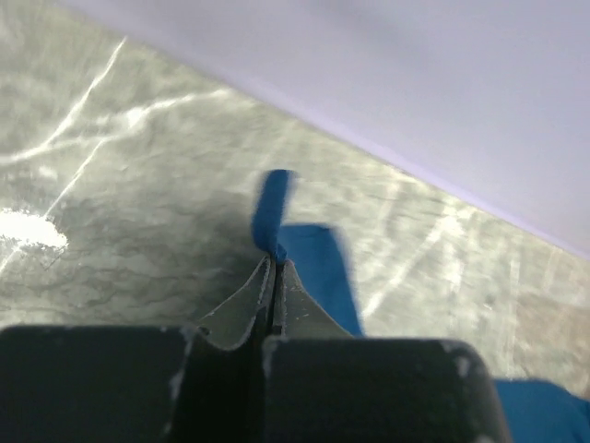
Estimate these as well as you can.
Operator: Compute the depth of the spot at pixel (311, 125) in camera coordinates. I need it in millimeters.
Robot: I'd say 271 millimeters.
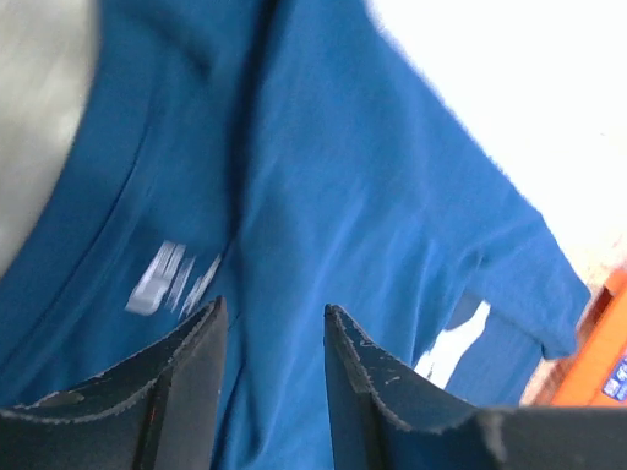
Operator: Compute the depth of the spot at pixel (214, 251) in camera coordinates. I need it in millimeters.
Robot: I'd say 180 millimeters.
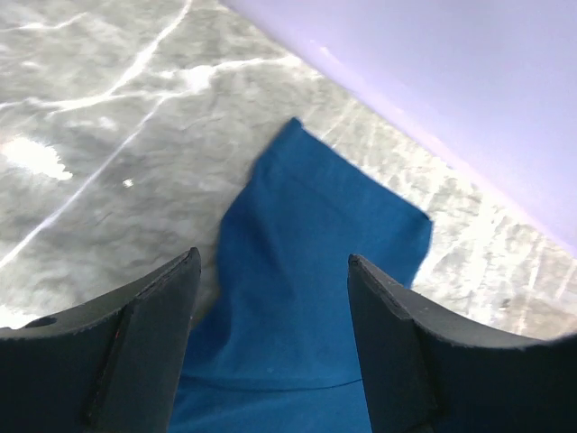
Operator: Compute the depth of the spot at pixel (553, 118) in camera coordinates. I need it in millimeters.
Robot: I'd say 206 millimeters.
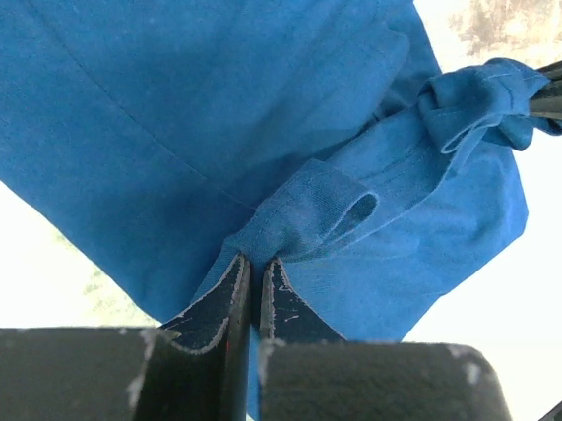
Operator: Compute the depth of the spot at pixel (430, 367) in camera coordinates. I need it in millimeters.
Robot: I'd say 32 millimeters.
